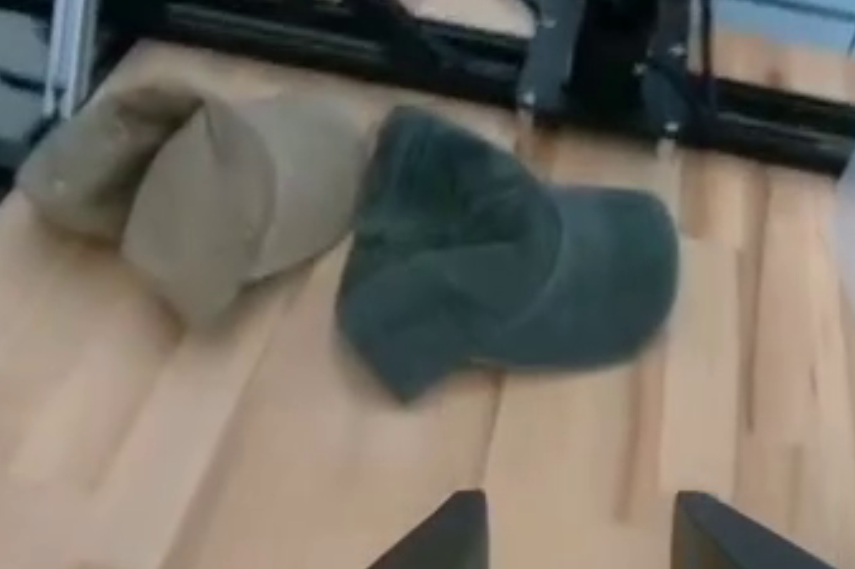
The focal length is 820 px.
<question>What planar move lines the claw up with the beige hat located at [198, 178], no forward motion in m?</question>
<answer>In its own frame, the gripper should go toward the beige hat located at [198, 178] by 0.181 meters left and 0.005 meters up.</answer>
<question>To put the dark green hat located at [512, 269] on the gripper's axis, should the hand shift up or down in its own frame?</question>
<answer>To aim directly at the dark green hat located at [512, 269], the end effector must shift, in its own frame, down.</answer>
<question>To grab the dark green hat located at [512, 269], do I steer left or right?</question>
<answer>Relative to the gripper, the dark green hat located at [512, 269] is on the left.</answer>
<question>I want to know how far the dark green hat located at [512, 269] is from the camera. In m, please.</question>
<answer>The depth of the dark green hat located at [512, 269] is 0.469 meters.</answer>
